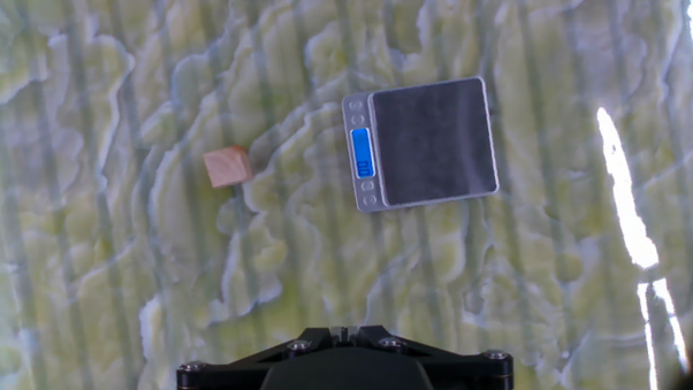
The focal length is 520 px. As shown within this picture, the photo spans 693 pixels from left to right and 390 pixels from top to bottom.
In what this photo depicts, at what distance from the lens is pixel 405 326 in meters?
0.476

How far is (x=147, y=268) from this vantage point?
0.472 metres

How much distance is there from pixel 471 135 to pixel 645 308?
0.228m

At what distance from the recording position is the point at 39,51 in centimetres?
46.9

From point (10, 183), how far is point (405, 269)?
0.365 m

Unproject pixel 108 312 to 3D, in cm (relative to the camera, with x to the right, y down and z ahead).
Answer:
(-21.5, 10.6, 47.3)

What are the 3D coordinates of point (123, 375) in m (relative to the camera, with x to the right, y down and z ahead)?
(-0.203, 0.164, 0.474)

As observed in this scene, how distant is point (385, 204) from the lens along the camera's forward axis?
461mm

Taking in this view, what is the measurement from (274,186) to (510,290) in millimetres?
235

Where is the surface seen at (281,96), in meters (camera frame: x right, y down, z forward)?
(-0.059, -0.090, 0.472)

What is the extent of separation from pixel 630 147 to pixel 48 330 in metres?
0.554

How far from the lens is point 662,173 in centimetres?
47.6

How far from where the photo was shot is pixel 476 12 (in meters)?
0.472

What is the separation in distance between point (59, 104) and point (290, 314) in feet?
0.921

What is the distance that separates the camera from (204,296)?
1.551 ft

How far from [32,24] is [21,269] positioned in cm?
22.0

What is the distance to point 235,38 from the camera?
0.471 metres

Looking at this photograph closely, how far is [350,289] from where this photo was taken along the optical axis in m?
0.475
